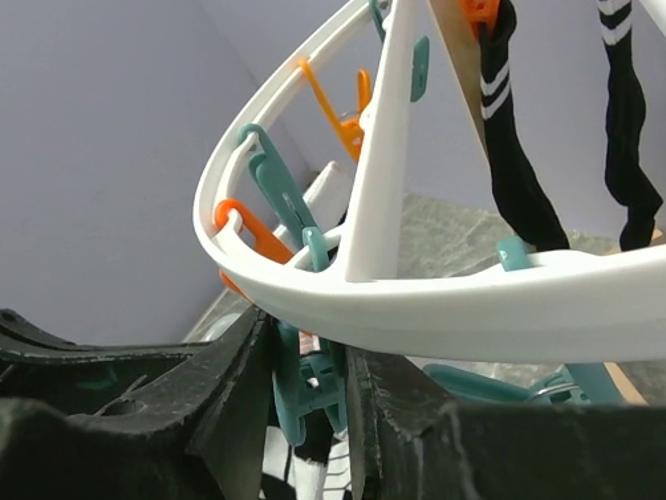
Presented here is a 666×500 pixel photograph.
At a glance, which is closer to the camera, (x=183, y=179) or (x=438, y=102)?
(x=438, y=102)

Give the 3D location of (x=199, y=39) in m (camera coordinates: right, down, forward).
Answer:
(-0.207, -0.327, 0.800)

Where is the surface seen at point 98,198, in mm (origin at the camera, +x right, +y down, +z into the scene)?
(-342, -76, 753)

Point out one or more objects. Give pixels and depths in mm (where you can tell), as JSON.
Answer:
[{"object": "teal clip", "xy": [312, 393], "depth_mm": 145}, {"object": "ring", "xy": [450, 297]}]

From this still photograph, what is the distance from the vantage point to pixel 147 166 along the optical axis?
31.15 inches

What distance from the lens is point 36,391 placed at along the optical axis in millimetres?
207

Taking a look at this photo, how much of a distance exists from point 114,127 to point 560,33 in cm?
59.0

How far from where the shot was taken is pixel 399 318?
10.6cm

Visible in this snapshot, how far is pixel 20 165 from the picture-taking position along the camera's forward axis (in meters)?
0.675

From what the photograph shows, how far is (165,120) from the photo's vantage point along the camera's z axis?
793mm

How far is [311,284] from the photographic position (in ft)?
0.376

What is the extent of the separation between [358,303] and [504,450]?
0.251 feet

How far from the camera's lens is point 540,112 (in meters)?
0.548

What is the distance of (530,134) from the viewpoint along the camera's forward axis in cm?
58.0

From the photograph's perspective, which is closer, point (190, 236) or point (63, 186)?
point (63, 186)

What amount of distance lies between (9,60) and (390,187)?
2.242 feet

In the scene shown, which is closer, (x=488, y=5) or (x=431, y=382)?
(x=431, y=382)

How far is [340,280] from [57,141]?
28.07 inches
